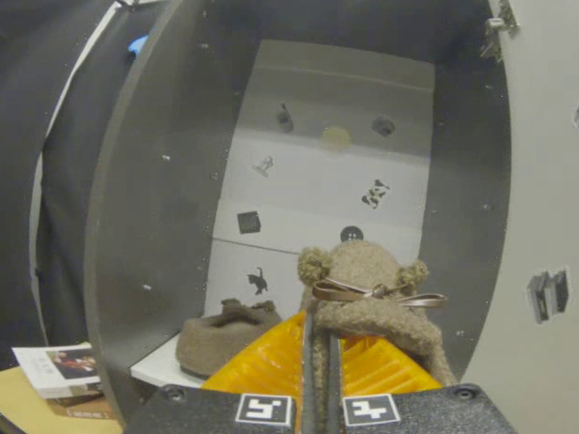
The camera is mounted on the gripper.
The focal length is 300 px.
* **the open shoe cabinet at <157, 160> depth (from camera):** 297 mm
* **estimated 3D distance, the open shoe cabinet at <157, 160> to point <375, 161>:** 340 mm
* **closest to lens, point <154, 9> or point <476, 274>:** Point <476, 274>
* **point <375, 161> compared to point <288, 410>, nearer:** Point <288, 410>
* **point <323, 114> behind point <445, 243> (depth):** 128 mm
